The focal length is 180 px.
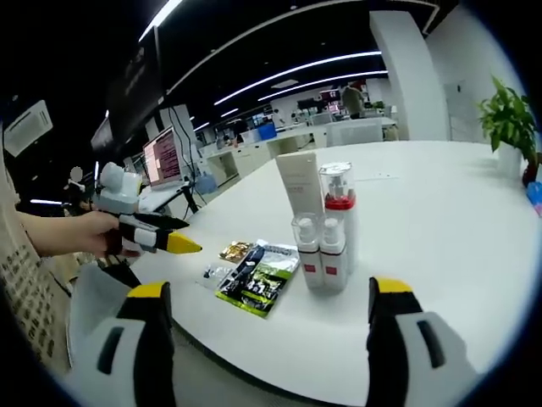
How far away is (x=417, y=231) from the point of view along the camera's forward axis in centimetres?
24.8

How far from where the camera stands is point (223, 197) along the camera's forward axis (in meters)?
0.755

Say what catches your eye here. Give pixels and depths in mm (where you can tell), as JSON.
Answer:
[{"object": "sachets", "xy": [258, 275], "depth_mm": 294}, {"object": "tall white tube", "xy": [298, 185], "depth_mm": 226}, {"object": "white table", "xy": [423, 195]}, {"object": "red band", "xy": [339, 203]}]

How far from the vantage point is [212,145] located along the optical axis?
3624mm

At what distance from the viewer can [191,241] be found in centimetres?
23.3

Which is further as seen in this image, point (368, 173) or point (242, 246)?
point (368, 173)

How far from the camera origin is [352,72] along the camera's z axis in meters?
3.851

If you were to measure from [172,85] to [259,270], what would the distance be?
431.1cm

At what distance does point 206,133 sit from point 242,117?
1.281 m

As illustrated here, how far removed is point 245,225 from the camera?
0.484m

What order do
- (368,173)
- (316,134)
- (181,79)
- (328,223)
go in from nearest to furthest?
(328,223) → (368,173) → (316,134) → (181,79)

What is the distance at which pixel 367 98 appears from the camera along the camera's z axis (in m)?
4.100

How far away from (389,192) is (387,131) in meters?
2.308

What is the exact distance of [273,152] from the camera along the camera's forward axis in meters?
2.889

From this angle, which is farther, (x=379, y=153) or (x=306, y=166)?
(x=379, y=153)

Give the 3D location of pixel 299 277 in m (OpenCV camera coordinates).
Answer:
(0.050, 0.123, 0.269)

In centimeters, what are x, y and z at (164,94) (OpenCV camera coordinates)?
(-31.2, -32.3, 39.2)

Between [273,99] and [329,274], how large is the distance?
603.2 cm
